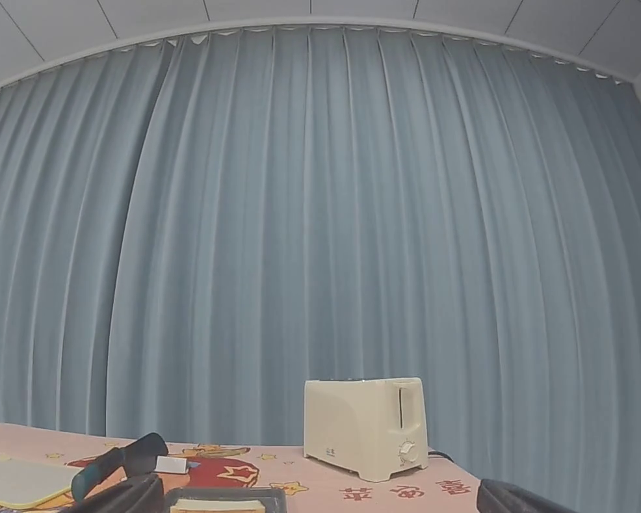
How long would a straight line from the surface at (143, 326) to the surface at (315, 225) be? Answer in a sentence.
It's about 0.83 m.
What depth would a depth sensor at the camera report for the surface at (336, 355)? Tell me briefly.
Approximately 1.24 m.
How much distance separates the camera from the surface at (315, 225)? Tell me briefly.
About 1.41 m.
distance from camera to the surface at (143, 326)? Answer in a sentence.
Its depth is about 1.27 m.
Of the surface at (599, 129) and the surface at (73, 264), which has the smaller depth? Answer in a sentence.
Pretty sure it's the surface at (73, 264).
